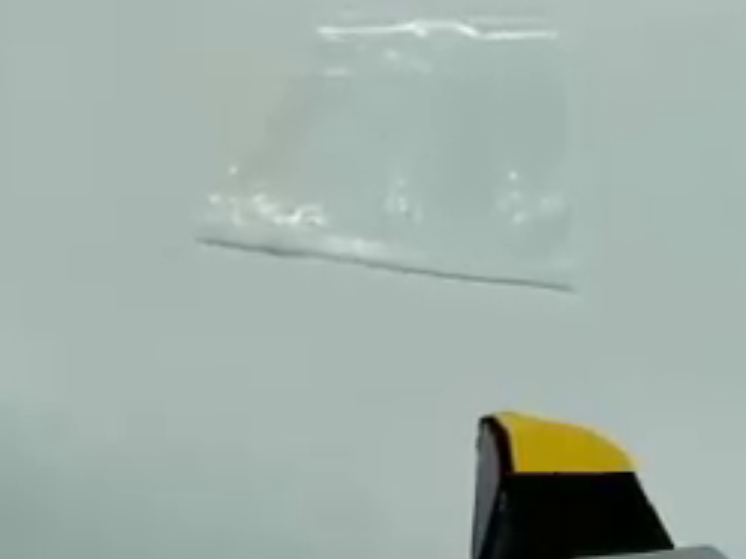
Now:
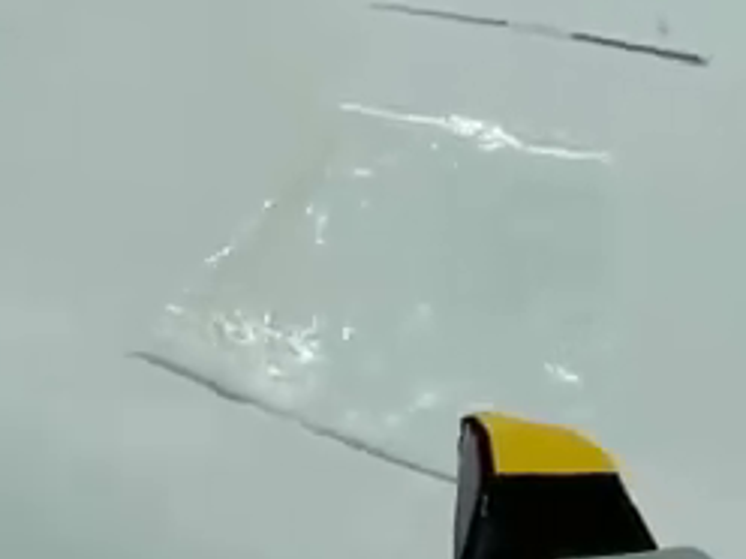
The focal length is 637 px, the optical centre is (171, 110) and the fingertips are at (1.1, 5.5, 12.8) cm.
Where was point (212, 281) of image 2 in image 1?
[236, 181]
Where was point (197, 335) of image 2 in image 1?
[236, 215]
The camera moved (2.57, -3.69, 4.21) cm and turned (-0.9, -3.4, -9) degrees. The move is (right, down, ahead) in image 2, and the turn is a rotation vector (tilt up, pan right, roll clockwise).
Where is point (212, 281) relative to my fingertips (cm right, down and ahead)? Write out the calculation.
In image 1: (236, 181)
Lens distortion: small
Corrected for the turn = (236, 181) rotated by (0.9, 3.4, 9) degrees = (263, 184)
Parallax in y = 184 - 281 = -97 px
Pixels from centre = 184 - 110 = 74 px
Depth = (focal length * move down - pixels from centre * move ahead) / parallax = (637 * (-3.69) - 74 * 4.21) / (-97) = (-2350.53 - 311.54) / (-97) = -2662.07 / (-97) = 27.4 cm
Right of the camera: about 1.8 cm
Down from the camera: about 7.6 cm
Offset = (right, down, depth) - fingertips = (1.8, 7.6, 27.4) - (1.1, 5.5, 12.8) = (0.7, 2.1, 14.6) cm
Between the fingers? no
